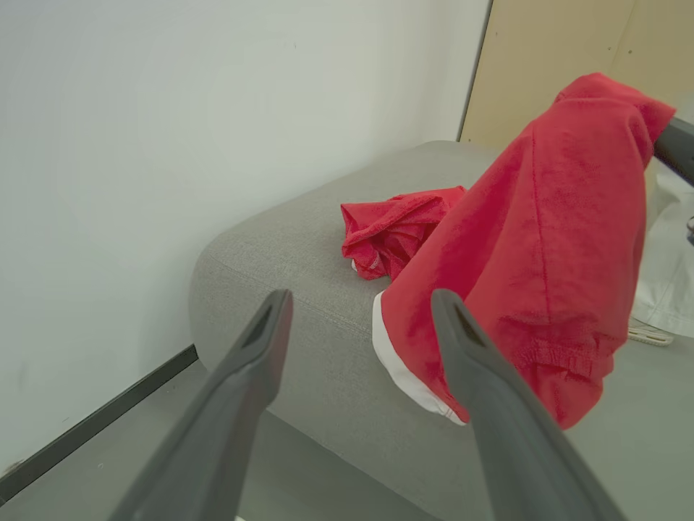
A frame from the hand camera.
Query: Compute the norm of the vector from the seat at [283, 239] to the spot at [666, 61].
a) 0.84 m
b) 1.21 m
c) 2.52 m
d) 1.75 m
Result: d
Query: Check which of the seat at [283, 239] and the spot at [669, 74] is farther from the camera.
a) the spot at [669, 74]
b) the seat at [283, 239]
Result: a
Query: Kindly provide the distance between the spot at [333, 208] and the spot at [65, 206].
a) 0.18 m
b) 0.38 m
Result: b
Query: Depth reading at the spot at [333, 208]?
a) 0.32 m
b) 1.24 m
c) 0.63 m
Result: c
